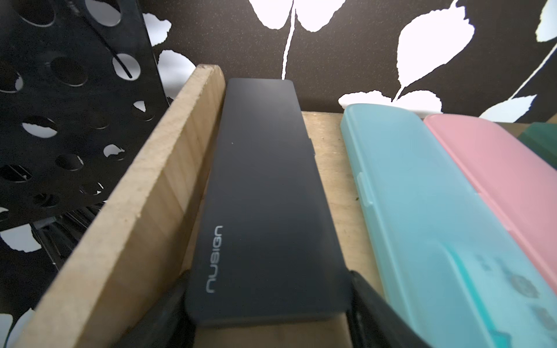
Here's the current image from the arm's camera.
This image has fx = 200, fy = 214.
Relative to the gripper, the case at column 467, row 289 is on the right.
